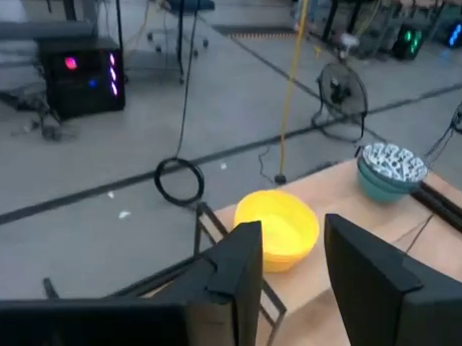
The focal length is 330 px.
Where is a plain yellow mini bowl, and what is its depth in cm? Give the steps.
Location: (278, 229)
Edge pixels: (255, 191), (302, 260)
Apparent size = sqrt((302 - 255)^2 + (260 - 191)^2) = 83 px
True size: about 12.3 cm
Distance from the camera = focal length * true size / apparent size = 330 * 12.3 / 83 = 48.9 cm
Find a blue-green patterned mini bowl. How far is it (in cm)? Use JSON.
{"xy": [390, 170], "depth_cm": 57.4}
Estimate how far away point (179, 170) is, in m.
1.960
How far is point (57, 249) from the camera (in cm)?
141.6
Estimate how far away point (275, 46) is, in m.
3.870
